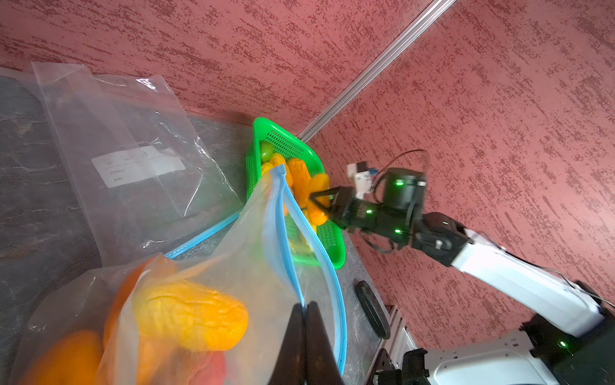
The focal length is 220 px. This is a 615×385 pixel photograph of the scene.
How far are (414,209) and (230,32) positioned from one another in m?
0.473

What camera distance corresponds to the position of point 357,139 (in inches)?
33.33

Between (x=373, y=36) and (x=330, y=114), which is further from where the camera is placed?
(x=330, y=114)

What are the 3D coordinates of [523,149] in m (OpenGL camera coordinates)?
(0.599, 0.107, -0.590)

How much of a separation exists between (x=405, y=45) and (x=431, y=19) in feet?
0.294

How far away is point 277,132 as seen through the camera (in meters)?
0.613

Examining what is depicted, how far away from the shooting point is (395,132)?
0.767 meters

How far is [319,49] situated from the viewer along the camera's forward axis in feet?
1.924

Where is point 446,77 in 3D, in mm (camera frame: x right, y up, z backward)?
(442, 333, -677)

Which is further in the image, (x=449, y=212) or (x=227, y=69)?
(x=449, y=212)

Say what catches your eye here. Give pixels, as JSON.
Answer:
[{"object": "bag", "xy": [233, 260]}]

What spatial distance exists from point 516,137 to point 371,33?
0.490 m

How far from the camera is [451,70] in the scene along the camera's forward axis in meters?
0.668

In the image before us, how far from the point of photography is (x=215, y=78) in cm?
50.6

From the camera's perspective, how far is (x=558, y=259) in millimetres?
568

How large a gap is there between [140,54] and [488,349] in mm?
799

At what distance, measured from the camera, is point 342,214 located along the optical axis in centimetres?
41.9

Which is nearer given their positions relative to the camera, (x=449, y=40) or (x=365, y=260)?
(x=449, y=40)
